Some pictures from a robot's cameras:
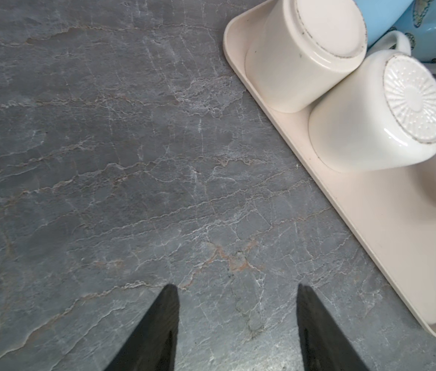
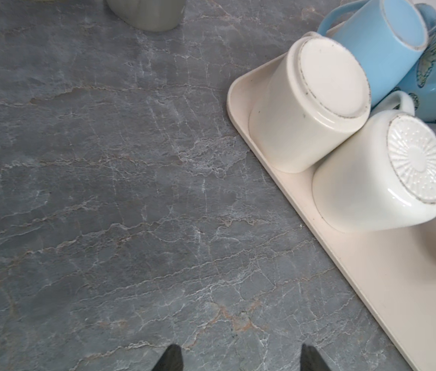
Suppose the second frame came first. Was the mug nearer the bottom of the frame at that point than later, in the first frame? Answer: yes
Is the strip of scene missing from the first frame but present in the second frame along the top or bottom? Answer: top
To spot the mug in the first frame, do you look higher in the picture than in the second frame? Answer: yes
